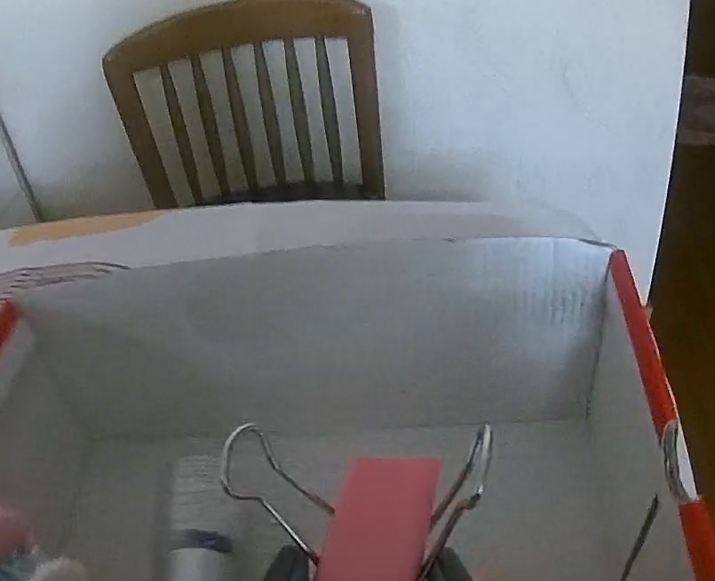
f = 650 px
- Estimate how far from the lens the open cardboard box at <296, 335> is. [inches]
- 11.8 inches
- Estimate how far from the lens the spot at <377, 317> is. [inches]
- 11.4 inches
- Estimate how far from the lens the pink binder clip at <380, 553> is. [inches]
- 5.0 inches
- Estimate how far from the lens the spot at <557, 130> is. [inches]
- 44.7 inches
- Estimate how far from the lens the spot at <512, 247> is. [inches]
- 10.4 inches
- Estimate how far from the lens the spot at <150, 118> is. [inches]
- 44.3 inches
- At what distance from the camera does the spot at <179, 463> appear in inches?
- 11.1 inches
